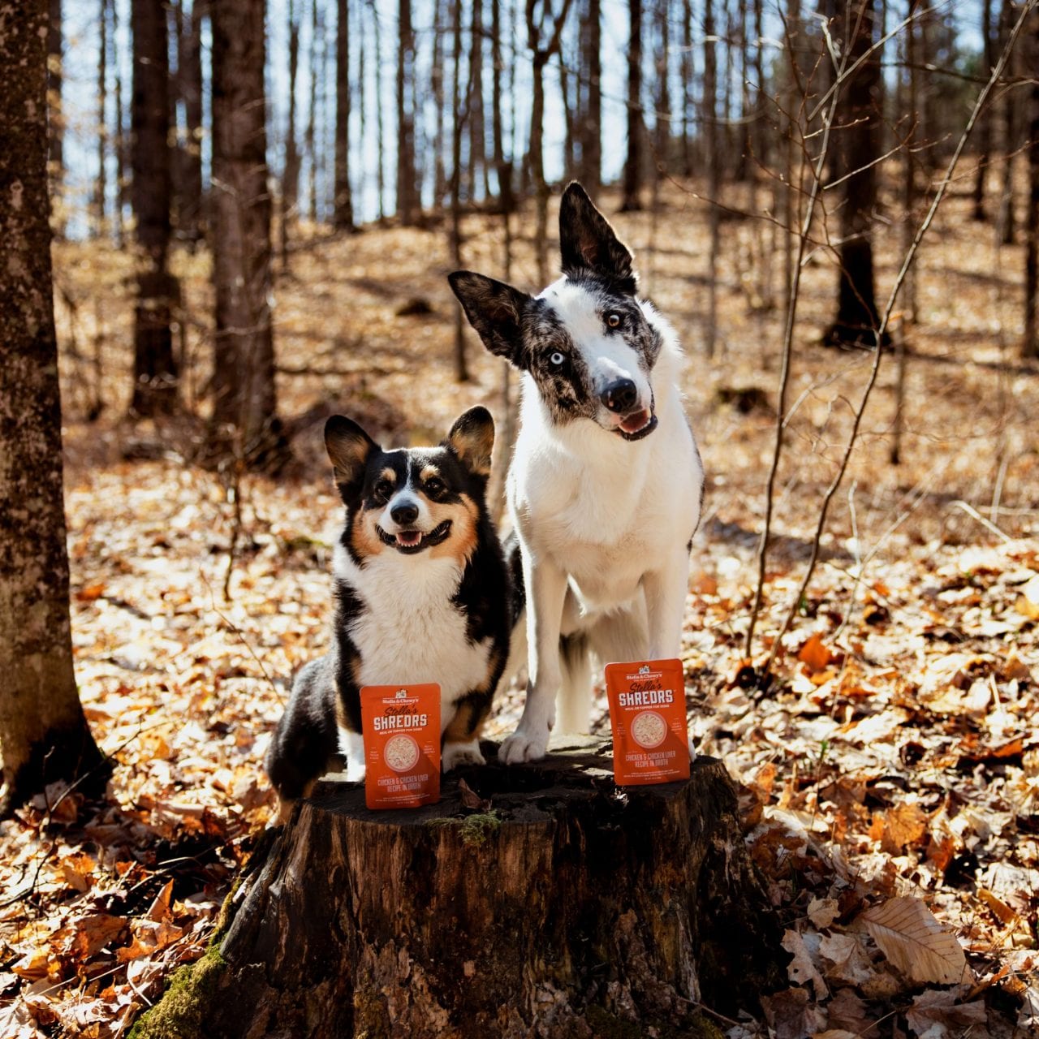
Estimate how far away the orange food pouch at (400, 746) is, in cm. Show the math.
Edge pixels: (399, 685), (406, 808)
Real size ~ 38.8 cm
Apparent size = sqrt((406 - 399)**2 + (808 - 685)**2) = 123 px
Focal length ~ 930 px
Depth = focal length * real size / apparent size = 930 * 38.8 / 123 = 293.4 cm
